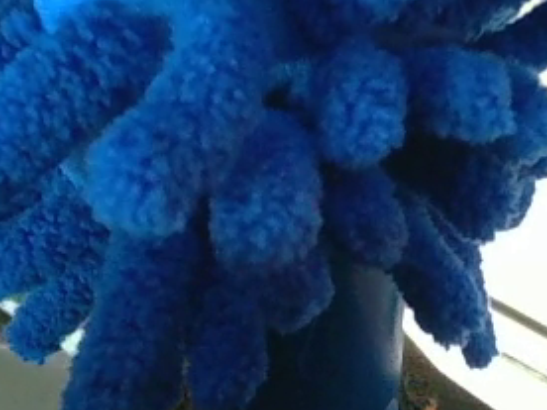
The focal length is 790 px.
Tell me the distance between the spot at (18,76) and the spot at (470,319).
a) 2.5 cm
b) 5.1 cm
b
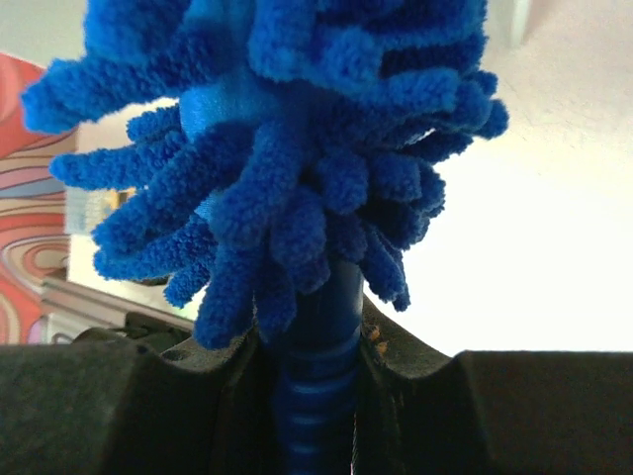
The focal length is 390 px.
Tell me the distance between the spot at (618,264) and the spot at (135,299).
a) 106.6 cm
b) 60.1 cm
b
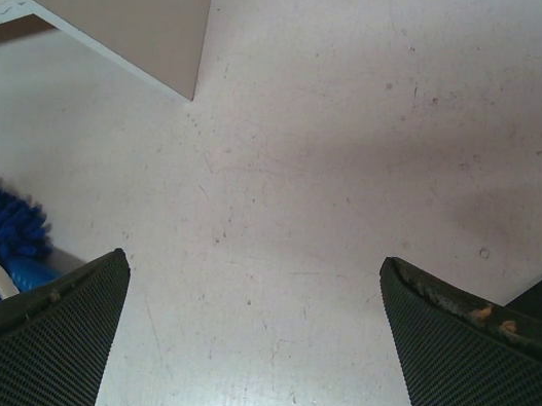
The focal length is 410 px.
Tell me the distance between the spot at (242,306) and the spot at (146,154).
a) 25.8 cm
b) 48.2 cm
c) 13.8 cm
c
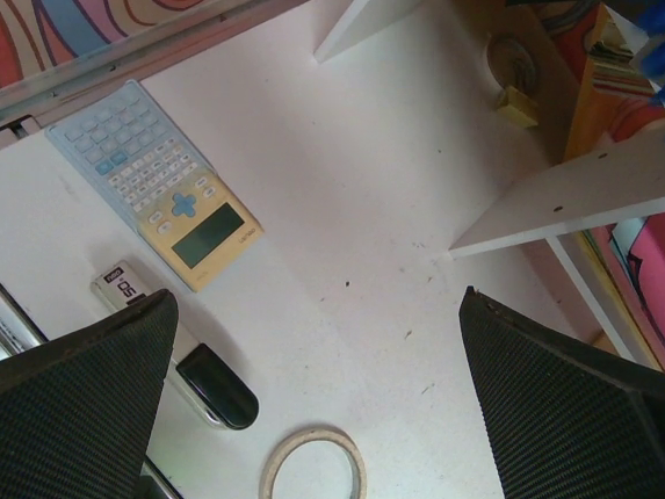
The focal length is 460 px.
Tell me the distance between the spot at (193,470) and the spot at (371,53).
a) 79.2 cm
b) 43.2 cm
b
